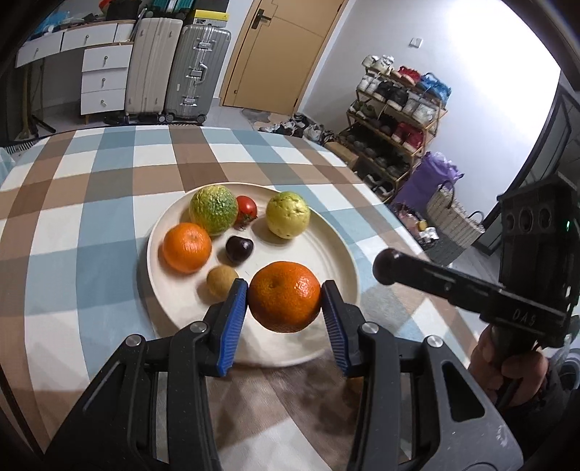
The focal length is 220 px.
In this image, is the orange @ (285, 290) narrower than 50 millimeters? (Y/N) Y.
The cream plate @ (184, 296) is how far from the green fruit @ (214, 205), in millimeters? ~83 millimeters.
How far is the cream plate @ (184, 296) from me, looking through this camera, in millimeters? ~160 millimeters.
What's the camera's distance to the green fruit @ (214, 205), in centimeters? ~19.1 centimeters.
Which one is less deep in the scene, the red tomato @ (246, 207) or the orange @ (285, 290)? The orange.
